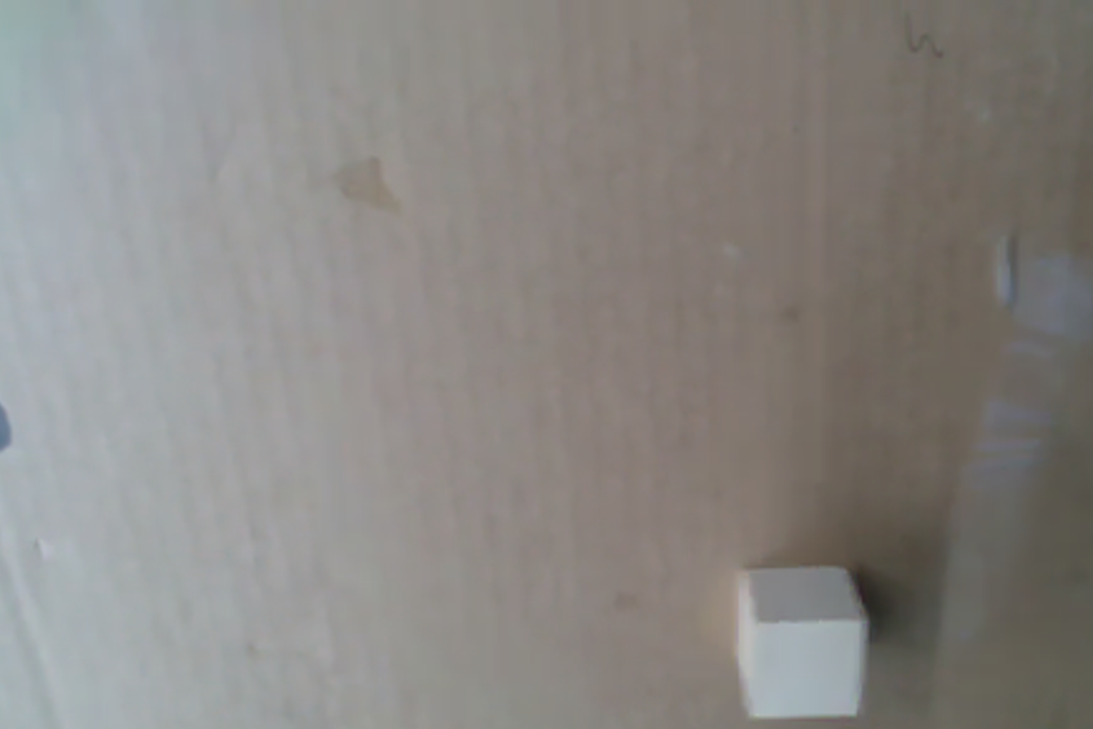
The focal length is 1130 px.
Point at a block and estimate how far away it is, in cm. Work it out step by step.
Location: (805, 619)
Edge pixels: (801, 569), (801, 717)
Span in pixels = 717 - 569 = 148 px
Real span ≈ 4.0 cm
Depth = focal length × real span / span in pixels = 1130 × 4.0 / 148 = 30.5 cm
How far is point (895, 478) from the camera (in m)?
0.315
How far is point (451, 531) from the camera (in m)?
0.314
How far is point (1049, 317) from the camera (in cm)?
30.0
